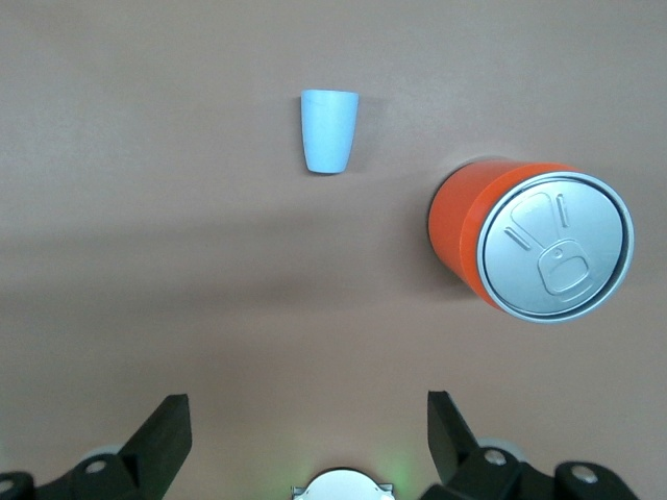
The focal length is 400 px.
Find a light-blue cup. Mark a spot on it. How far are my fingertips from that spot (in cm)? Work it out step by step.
Where the fingertips would meet: at (309, 398), depth ≈ 16.4 cm
Light-blue cup: at (327, 109), depth ≈ 52.4 cm
Forward = object depth − fingertip depth = 52.4 − 16.4 = 36.0 cm
Right of the fingertips ≈ 0.0 cm
Down from the fingertips ≈ -24.4 cm
Total distance = √(forward² + right² + down²) = √(36.0² + 0.0² + (-24.4)²) = 43.5 cm
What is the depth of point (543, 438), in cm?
69.9
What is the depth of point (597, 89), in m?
0.57
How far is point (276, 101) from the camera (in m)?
0.58
